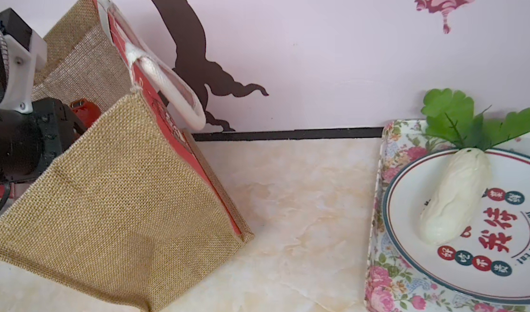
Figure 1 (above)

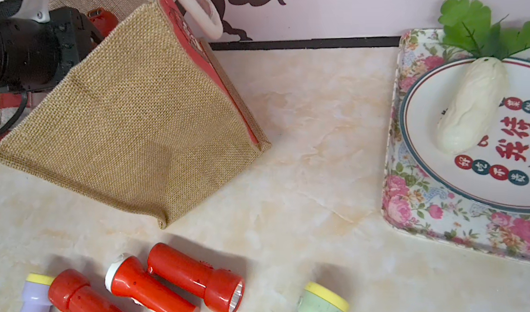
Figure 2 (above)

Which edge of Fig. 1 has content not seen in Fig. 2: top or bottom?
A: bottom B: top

B: top

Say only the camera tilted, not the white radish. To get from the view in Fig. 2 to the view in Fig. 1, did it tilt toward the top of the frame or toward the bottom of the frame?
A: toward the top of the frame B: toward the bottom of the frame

A: toward the top of the frame

